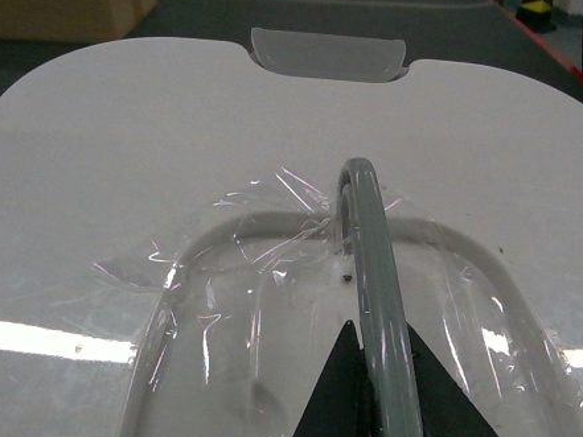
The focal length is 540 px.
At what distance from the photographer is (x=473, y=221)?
0.17m

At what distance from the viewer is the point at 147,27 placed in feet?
3.27

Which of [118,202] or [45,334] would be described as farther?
[118,202]

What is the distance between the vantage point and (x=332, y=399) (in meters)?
0.08

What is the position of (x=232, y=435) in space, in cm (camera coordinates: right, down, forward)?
(-1.3, 4.7, 11.5)

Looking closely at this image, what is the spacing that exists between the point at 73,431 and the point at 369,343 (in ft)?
0.24

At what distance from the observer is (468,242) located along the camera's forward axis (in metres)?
0.16

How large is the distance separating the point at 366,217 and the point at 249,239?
60 millimetres

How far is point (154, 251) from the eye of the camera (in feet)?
0.49

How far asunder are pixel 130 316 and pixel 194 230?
0.03m

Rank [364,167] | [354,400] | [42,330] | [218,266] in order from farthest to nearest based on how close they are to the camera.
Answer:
[218,266]
[42,330]
[364,167]
[354,400]

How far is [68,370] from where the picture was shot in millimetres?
123

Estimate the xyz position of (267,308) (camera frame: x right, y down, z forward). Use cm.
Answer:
(-0.6, 2.3, 14.0)

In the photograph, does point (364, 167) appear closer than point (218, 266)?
Yes

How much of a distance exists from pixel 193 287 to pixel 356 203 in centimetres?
5.8

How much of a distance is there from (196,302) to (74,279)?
1.24 inches

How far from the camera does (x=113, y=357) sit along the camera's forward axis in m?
0.13

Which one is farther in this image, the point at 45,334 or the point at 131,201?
the point at 131,201

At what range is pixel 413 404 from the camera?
7.3 cm

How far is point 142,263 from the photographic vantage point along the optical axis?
146 millimetres

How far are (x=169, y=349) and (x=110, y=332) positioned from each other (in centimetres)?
1.5

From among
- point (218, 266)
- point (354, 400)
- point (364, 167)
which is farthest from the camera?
point (218, 266)

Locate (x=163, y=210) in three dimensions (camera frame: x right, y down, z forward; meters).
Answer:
(-0.038, -0.002, 0.163)
